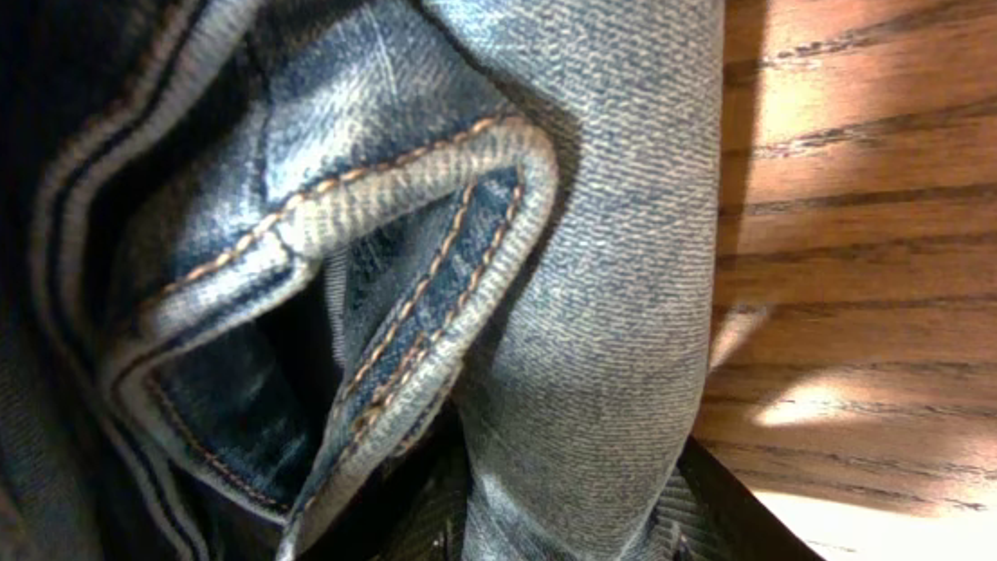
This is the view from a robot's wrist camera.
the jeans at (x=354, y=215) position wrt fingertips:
left: 2 centimetres, up: 5 centimetres, back: 2 centimetres
